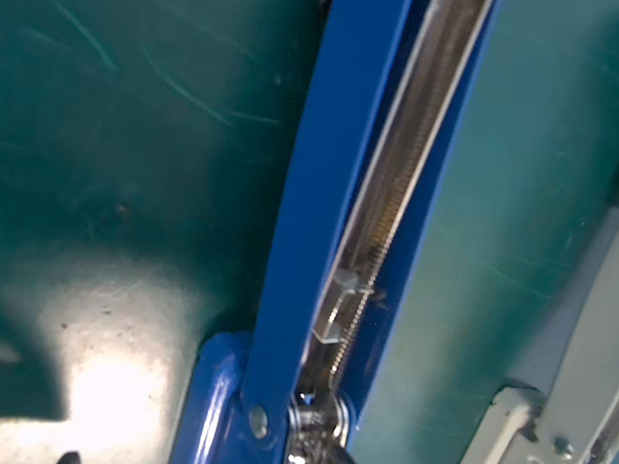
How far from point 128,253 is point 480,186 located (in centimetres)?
10.6

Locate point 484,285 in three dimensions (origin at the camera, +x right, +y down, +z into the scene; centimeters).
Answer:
(5.5, 1.6, 17.0)

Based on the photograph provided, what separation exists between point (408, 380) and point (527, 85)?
0.302 feet

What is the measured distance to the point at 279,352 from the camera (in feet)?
0.316

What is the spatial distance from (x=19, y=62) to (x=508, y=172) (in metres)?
0.138

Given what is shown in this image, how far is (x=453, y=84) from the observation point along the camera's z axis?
87mm

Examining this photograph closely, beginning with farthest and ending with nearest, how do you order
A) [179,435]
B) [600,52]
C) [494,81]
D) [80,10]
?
[600,52]
[494,81]
[179,435]
[80,10]

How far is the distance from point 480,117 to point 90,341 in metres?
0.117

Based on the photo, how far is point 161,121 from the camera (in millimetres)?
87

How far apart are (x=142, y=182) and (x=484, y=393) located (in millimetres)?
157

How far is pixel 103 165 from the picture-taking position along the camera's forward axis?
0.084m

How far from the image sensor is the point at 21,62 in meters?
0.069

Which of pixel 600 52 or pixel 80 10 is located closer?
pixel 80 10

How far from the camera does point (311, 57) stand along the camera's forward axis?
0.102 m

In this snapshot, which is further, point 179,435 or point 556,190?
point 556,190

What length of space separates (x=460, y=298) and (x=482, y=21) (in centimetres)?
9.7

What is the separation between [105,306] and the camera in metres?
0.095

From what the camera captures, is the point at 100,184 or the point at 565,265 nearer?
the point at 100,184

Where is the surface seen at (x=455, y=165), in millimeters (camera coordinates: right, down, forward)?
(39, -18, 141)

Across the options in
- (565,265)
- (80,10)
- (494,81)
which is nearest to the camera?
(80,10)

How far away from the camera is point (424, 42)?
0.082 metres

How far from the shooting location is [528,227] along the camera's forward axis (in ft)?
0.560

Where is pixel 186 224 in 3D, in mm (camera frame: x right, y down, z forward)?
(-28, -1, 99)
